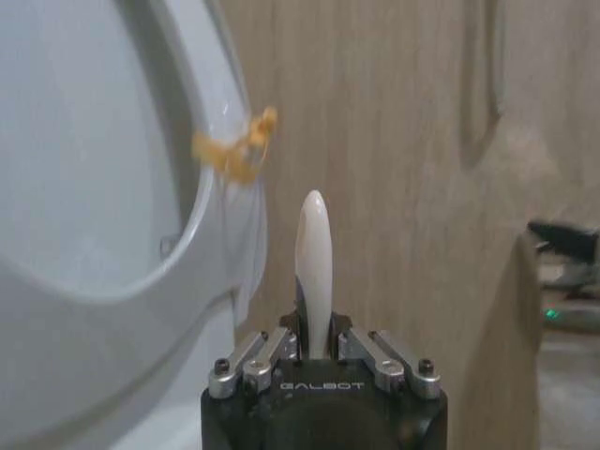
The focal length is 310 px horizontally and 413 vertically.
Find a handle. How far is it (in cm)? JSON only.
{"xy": [312, 273], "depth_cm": 19.1}
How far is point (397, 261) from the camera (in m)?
0.570
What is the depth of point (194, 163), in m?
0.322
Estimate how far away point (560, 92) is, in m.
0.465
